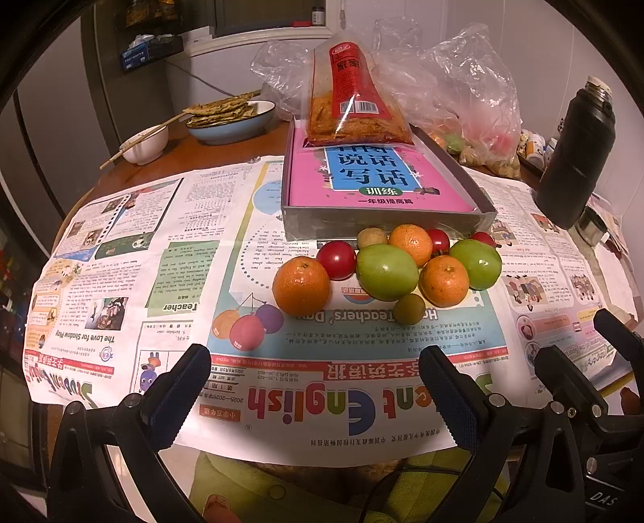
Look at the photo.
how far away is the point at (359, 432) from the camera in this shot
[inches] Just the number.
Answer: 5.2
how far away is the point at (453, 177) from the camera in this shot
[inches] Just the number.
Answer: 11.2
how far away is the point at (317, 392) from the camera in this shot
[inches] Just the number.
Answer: 5.8
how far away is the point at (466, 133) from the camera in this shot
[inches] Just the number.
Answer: 13.3
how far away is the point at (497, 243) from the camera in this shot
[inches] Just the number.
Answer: 9.4
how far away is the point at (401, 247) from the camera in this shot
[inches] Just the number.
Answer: 7.6
